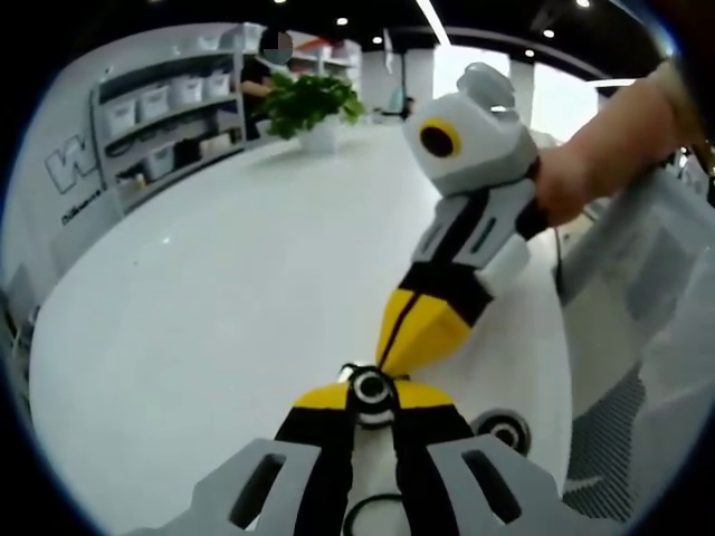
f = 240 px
Prompt: Camera-wise, the table at pixel [539, 377] or point [401, 182], which is closer?
Response: The table at pixel [539, 377] is nearer.

Prompt: I need to know: is the small metal wheel at pixel [371, 393] over 0.07 metres from the camera? Yes or no?
Response: Yes.

Prompt: What distance is point [545, 336] from the camera at?
Response: Roughly 0.156 metres from the viewpoint.

